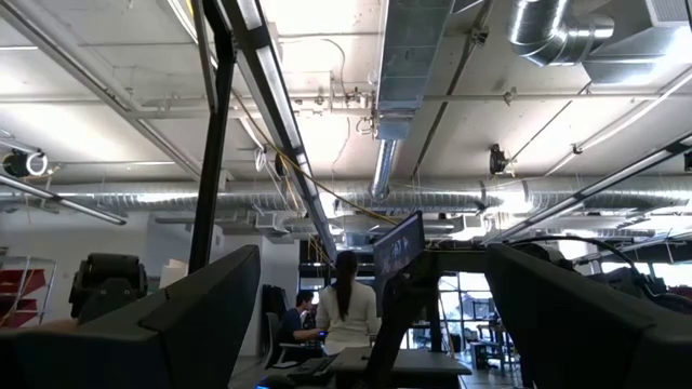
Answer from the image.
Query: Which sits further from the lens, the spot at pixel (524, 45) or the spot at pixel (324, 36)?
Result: The spot at pixel (324, 36)
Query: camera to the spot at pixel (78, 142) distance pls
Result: 3.52 meters
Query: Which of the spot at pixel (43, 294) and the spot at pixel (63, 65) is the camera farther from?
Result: The spot at pixel (43, 294)
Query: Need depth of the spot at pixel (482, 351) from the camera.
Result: 4.10 meters
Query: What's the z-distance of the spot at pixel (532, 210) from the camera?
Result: 4.19 meters
